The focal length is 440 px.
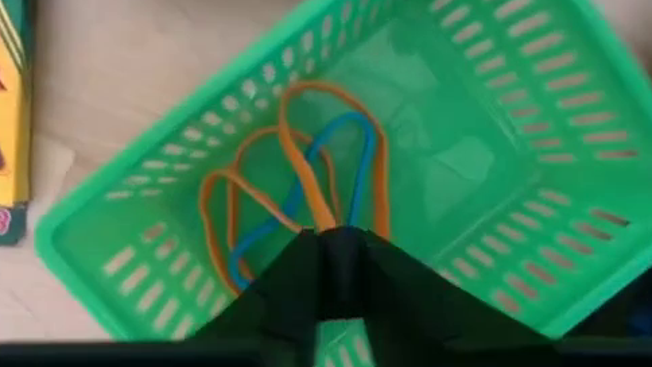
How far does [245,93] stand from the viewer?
127mm

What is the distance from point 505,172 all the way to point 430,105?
0.04 m

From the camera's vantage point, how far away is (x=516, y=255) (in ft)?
0.53

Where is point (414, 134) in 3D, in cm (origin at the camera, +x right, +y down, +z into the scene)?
(3.4, -1.9, 17.2)

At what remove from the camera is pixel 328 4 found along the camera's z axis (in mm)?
108

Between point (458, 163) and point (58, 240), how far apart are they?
14.0cm

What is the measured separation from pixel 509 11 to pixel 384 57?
4.6 cm

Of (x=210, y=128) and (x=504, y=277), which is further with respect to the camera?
(x=504, y=277)

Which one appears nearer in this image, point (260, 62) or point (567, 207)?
point (260, 62)

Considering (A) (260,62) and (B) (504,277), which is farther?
(B) (504,277)

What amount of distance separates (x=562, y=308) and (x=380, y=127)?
0.08 m

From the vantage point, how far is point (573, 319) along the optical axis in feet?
0.41

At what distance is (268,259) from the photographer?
0.17m

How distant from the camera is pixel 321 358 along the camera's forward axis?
0.549 feet

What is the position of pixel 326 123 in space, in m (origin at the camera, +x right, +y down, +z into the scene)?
(0.000, -0.023, 0.167)

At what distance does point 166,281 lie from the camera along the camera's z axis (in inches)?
5.49

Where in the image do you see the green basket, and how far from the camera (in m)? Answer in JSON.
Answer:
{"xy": [505, 96], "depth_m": 0.168}

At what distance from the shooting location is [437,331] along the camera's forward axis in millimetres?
64
